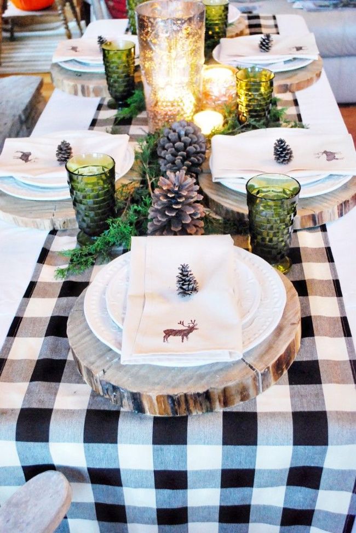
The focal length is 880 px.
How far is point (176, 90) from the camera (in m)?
1.70
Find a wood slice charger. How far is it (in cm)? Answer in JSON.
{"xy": [187, 379], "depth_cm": 113.6}
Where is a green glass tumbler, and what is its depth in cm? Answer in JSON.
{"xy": [272, 216], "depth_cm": 132.8}
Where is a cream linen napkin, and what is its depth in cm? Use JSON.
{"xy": [177, 308], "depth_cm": 120.8}
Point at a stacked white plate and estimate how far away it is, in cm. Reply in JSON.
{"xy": [250, 299], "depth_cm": 123.1}
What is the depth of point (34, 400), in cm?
118.4
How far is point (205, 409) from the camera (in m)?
1.14
